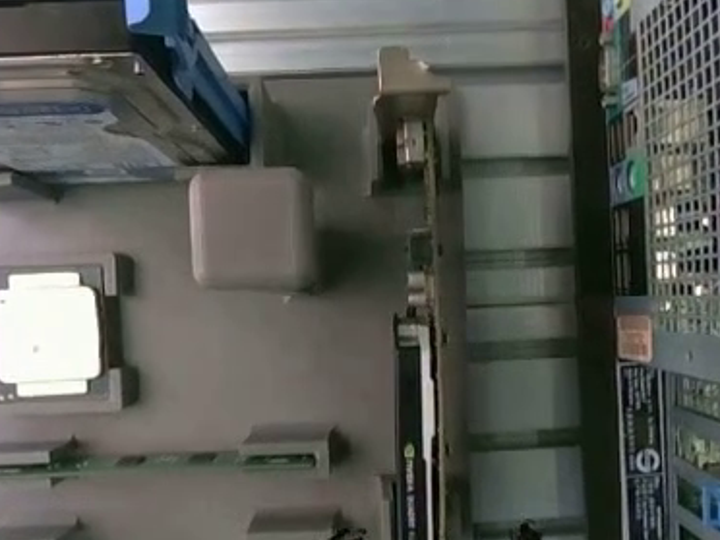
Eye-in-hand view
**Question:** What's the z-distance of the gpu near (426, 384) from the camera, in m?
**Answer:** 0.249

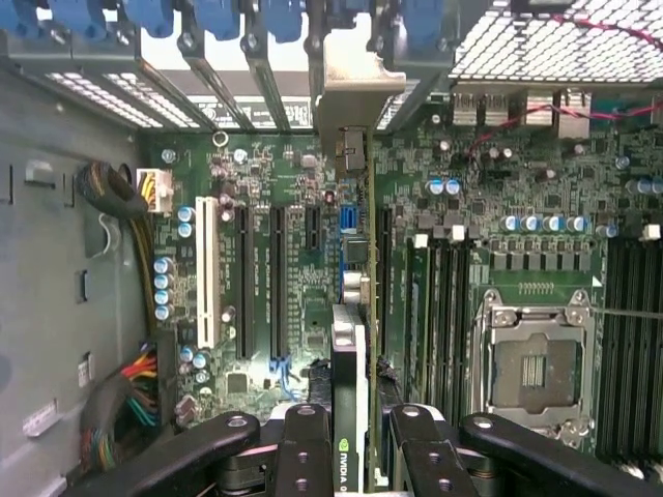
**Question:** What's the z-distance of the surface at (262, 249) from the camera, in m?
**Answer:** 0.243

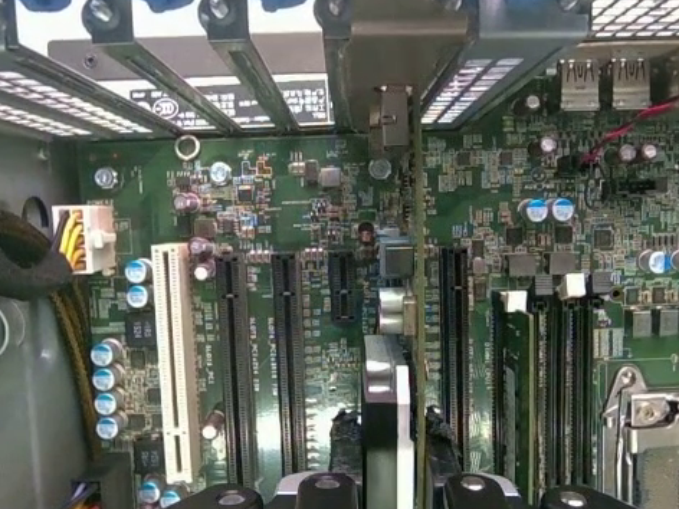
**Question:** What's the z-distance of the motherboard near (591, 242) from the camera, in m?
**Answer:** 0.209

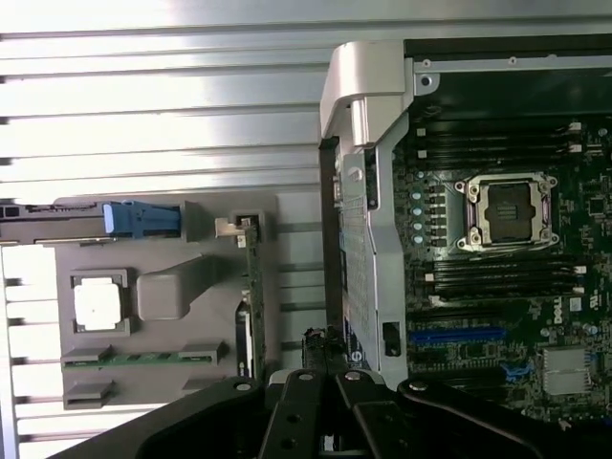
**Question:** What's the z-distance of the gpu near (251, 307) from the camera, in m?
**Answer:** 0.297

